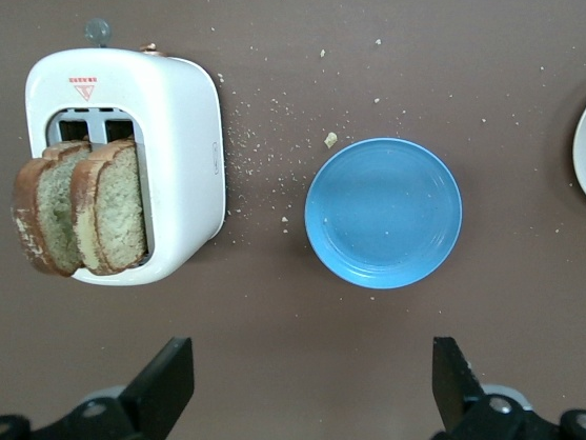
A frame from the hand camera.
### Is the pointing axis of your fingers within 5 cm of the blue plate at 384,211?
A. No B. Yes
A

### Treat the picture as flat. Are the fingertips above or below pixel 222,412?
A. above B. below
A

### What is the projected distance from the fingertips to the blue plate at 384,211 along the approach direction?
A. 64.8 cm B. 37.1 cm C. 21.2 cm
B

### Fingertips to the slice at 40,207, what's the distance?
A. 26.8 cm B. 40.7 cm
A

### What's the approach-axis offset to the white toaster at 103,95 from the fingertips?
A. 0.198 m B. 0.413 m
A

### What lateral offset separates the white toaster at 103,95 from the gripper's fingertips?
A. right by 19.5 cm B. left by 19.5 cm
B

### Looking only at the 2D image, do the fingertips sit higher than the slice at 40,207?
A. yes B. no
B

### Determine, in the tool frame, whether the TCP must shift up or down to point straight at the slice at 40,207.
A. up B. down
A

